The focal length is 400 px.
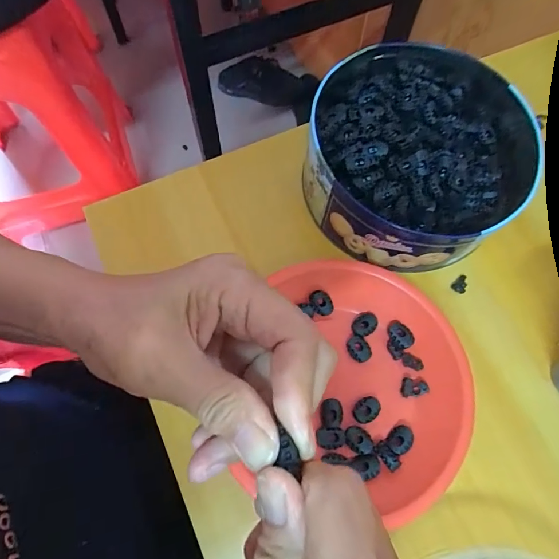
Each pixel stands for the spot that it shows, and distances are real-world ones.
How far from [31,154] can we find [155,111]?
37.9cm

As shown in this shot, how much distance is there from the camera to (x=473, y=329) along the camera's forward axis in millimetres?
355

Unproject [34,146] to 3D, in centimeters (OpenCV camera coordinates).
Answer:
(-67.4, -36.7, 109.6)

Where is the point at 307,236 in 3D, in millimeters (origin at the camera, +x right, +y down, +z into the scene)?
(32, -48, 444)

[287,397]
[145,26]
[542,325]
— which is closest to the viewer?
[287,397]

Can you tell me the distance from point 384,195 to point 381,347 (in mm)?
126

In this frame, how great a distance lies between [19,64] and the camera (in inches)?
22.99

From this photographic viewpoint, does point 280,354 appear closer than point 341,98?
Yes

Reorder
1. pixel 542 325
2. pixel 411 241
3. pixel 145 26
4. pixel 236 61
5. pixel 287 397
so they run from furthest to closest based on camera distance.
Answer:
1. pixel 145 26
2. pixel 236 61
3. pixel 542 325
4. pixel 411 241
5. pixel 287 397

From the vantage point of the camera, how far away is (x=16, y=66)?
58.5cm

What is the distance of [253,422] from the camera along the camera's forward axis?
5.96 inches

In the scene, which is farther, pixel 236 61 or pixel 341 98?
pixel 236 61

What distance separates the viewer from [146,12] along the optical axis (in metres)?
1.210

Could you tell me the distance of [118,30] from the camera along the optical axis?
4.099 feet

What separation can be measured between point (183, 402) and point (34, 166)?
1236 mm

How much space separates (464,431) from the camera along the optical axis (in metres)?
0.296

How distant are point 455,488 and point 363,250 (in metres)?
0.198

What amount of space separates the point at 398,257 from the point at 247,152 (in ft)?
0.596

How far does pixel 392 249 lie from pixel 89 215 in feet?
0.948

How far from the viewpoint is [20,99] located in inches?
24.71

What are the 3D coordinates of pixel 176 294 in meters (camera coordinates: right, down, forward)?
(-0.042, 0.006, 0.162)

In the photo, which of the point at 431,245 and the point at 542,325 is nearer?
the point at 431,245

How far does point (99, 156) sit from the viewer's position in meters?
0.777
